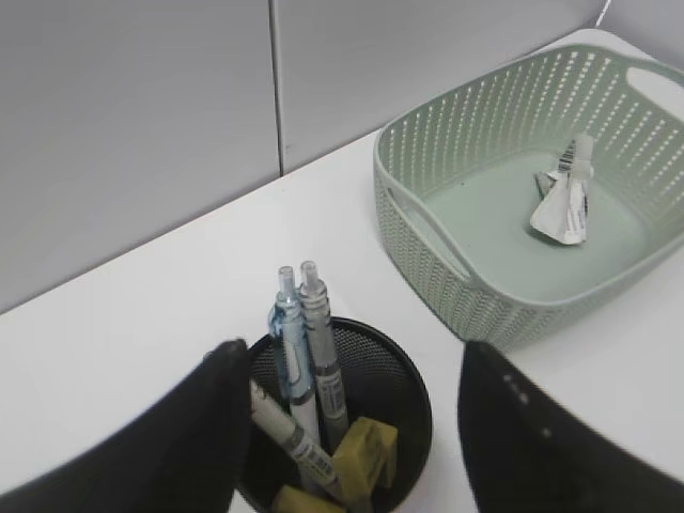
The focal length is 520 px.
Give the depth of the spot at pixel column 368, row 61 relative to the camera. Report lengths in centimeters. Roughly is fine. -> 38 centimeters, roughly.
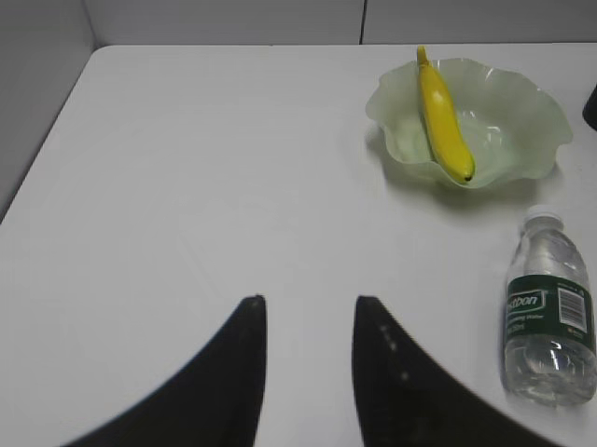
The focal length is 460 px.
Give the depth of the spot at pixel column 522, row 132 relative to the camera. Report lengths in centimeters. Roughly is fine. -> 52 centimeters, roughly.
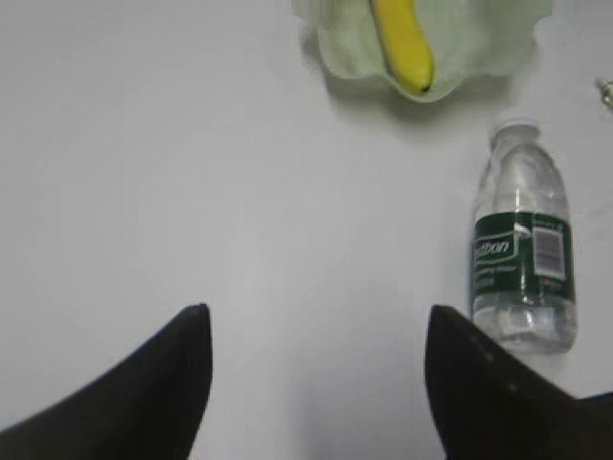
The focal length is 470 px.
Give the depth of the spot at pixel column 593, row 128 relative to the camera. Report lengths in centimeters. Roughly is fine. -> 39 centimeters, roughly.
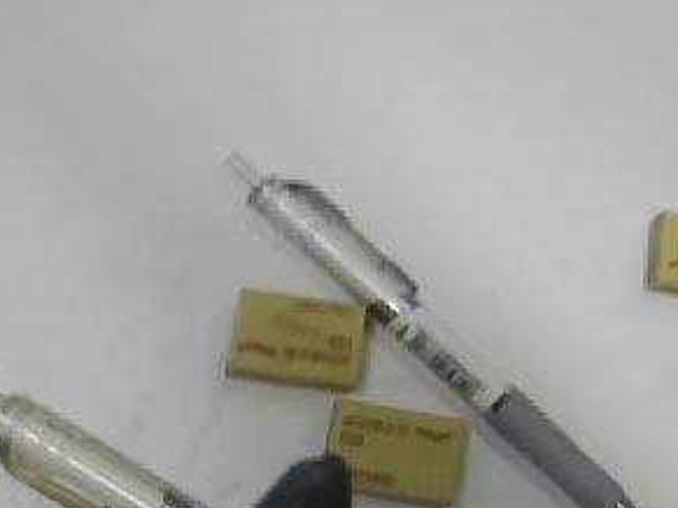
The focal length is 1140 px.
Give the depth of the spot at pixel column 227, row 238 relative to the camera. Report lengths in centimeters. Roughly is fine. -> 29 centimeters, roughly.
